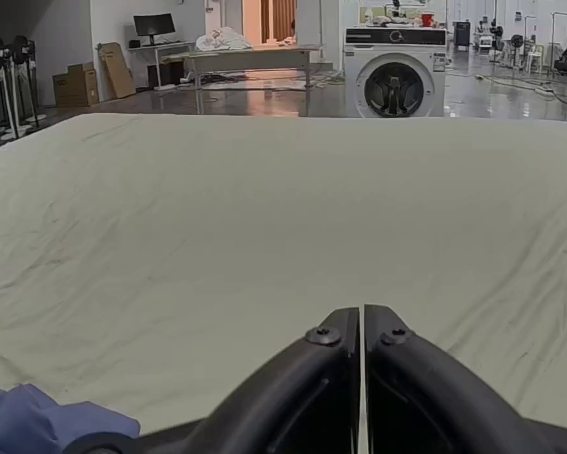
Could you estimate how far the surface at 402,84 is from the camera?
=> 196.6 centimetres
The surface at 287,370 and the surface at 557,209: which one is nearer to the camera?
=> the surface at 287,370
The surface at 164,189 is how far from the camera?
=> 64.2 centimetres
Could you estimate how far the surface at 550,94 is from the camera?
=> 408.5 centimetres
